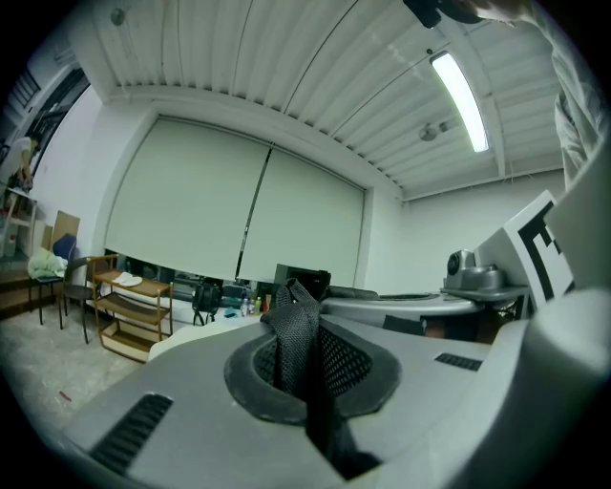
From where the picture was taken, the surface at column 321, row 209 is about 6 ft away.
Seen from the camera, the surface at column 347, row 239 lies at a depth of 7 ft.
The camera is separated from the surface at column 401, row 166 by 6 ft.
Given the surface at column 370, row 128 and the surface at column 177, row 213, the farther one from the lens is the surface at column 370, row 128.
The distance from the surface at column 267, row 306 to the surface at column 321, row 209 is 5 ft.
The direct distance between the surface at column 347, row 239 and the surface at column 370, row 128 works out to 5 ft.
From the lens, the surface at column 267, row 306 is about 5 ft away.
